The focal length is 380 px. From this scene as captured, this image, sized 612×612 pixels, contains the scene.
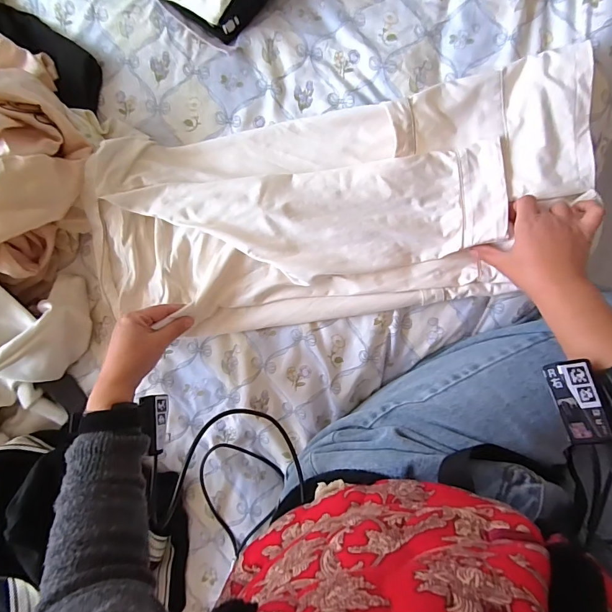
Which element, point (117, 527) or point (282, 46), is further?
point (282, 46)

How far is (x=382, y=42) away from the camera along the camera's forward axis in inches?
19.52

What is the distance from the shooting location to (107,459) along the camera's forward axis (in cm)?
37.9

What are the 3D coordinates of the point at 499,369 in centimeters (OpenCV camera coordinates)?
(23.5, 7.7, 46.5)

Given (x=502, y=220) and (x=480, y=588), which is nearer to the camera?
(x=480, y=588)

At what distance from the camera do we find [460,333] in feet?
1.73

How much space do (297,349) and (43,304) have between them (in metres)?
0.34

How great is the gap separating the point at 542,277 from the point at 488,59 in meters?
0.29

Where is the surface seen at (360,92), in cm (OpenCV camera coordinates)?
(7.1, -28.1, 50.4)

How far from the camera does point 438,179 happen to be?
1.607ft

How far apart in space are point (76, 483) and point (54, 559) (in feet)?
0.20

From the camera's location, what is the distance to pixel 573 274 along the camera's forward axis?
15.38 inches

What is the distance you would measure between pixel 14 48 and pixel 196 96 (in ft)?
0.82

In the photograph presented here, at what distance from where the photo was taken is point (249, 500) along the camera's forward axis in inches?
21.55

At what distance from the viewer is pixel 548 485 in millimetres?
412

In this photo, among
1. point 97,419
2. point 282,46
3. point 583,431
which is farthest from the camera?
point 282,46

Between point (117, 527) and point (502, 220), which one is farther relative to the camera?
point (502, 220)

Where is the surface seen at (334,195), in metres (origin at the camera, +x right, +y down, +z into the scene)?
(0.037, -0.141, 0.489)

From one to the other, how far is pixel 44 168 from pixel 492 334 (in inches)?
23.55

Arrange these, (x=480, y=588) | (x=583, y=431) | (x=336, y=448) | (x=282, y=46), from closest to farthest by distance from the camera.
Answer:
(x=480, y=588), (x=583, y=431), (x=336, y=448), (x=282, y=46)

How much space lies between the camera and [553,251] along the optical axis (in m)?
0.40

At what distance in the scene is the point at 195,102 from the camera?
52.4 centimetres

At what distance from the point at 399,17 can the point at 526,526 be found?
0.58m
